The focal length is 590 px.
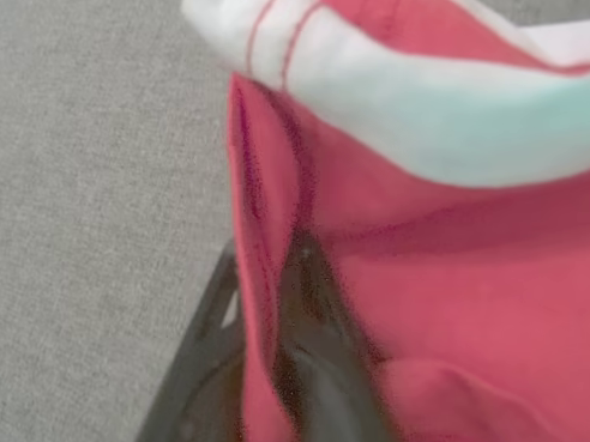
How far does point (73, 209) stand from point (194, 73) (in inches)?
2.49

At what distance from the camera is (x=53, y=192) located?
21.0 centimetres

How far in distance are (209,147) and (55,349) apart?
82 mm

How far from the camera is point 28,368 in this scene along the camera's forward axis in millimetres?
191

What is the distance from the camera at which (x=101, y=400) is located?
0.17 meters

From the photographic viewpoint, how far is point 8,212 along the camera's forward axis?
22.1 cm

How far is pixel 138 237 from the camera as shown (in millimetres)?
181

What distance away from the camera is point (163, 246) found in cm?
17.4

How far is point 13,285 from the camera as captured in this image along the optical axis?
0.678 feet

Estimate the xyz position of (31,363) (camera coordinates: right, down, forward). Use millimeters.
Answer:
(-86, 47, 191)

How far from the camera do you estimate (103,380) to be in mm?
172

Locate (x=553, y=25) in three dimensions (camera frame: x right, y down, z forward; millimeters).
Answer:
(56, -43, 130)

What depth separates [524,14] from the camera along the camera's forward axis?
0.14 metres

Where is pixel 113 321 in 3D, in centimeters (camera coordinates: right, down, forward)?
(-5.5, 3.0, 17.6)
